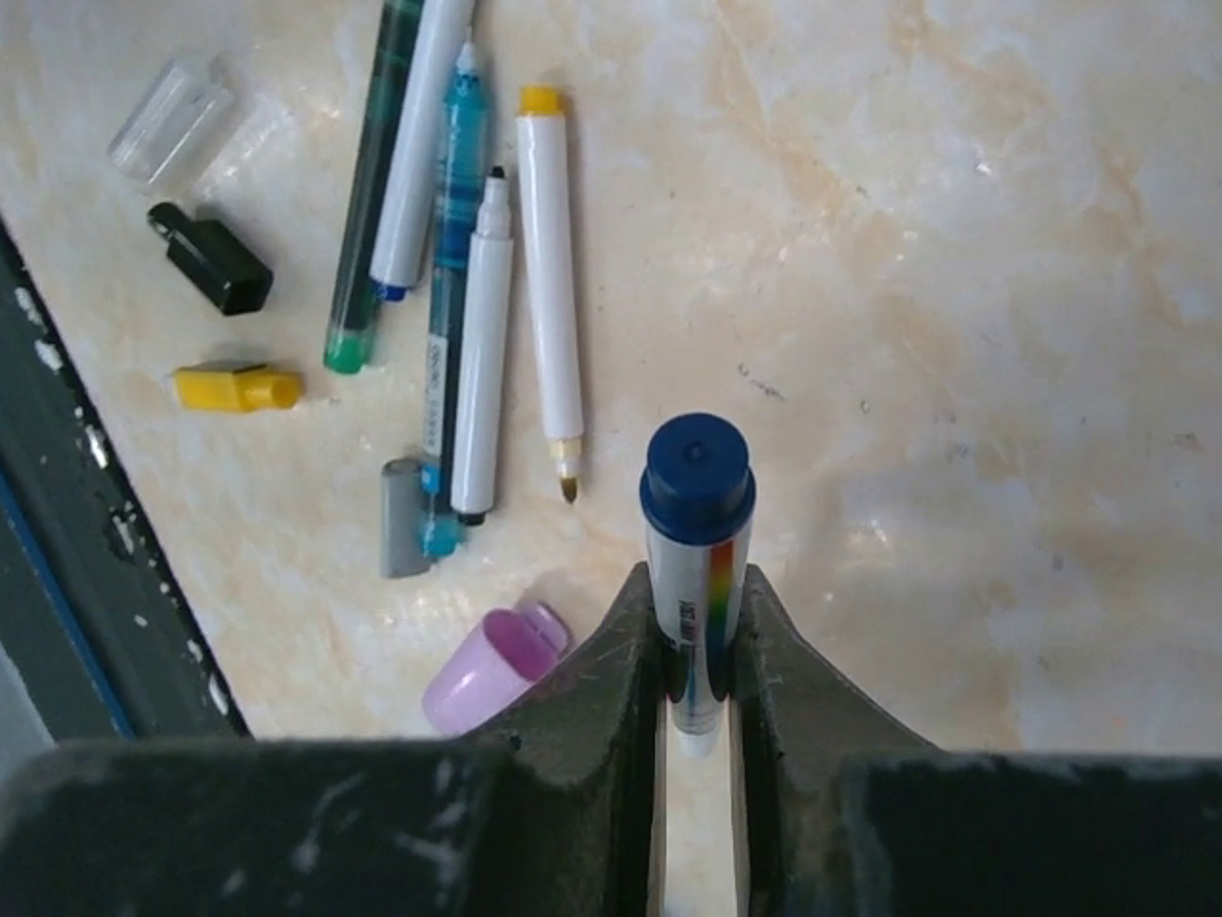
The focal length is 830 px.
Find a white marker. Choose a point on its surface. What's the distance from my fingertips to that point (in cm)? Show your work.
Where the fingertips would meet: pixel (705, 578), depth ~ 14.9 cm
White marker: pixel (545, 153), depth ~ 16.5 cm
Forward = object depth - fingertip depth = 16.5 - 14.9 = 1.6 cm
Right of the fingertips ~ -3.3 cm
Down from the fingertips ~ -8.3 cm
Straight-line distance = sqrt(forward**2 + right**2 + down**2) = sqrt(1.6**2 + (-3.3)**2 + (-8.3)**2) = 9.1 cm
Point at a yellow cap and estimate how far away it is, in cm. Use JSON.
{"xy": [539, 96], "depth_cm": 16.1}
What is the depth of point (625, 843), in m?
0.07
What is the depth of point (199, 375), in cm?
22.1
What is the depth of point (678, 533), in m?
0.09
